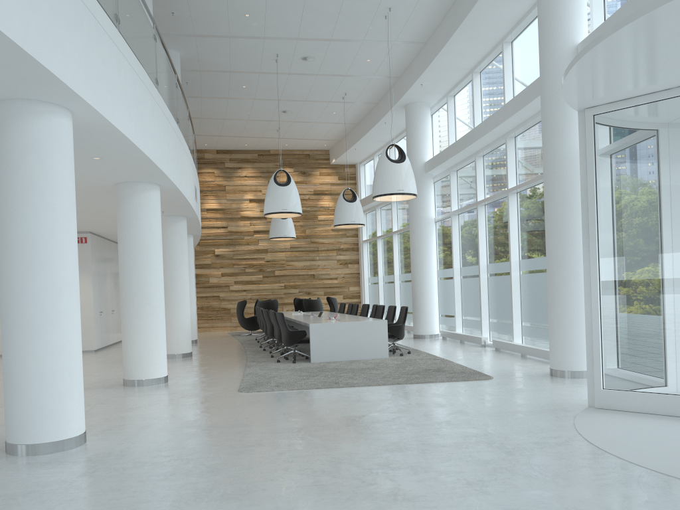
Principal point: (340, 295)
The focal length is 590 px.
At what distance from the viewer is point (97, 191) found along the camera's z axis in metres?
9.61

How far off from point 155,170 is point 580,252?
235 inches

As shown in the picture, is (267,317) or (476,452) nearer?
(476,452)

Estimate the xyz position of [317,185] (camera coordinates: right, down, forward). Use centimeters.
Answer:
(-84, -418, 2232)

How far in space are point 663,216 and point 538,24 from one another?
4138mm

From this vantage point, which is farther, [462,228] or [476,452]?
[462,228]

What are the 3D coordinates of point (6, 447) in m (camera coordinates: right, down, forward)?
(-2.96, 1.35, 5.23)

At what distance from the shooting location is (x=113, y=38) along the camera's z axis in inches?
240

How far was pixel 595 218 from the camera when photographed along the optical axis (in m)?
6.08

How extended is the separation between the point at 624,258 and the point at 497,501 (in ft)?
11.2

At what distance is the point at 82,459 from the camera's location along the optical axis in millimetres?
4952

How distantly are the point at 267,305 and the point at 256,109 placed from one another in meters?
5.74

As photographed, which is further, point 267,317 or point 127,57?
point 267,317

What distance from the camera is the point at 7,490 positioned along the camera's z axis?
4.20 m

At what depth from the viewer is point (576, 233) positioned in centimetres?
809

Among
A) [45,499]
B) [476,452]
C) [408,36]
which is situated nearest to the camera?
[45,499]

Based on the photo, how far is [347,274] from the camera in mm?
22515

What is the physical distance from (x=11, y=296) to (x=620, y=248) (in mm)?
5779

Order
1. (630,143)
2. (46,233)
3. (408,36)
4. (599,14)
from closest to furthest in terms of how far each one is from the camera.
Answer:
1. (46,233)
2. (630,143)
3. (599,14)
4. (408,36)

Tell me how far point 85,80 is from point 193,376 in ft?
18.3

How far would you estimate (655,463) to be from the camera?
4241 millimetres

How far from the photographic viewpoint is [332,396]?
7478 mm

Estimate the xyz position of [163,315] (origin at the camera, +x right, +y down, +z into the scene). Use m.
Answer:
(-2.76, 0.30, 9.22)
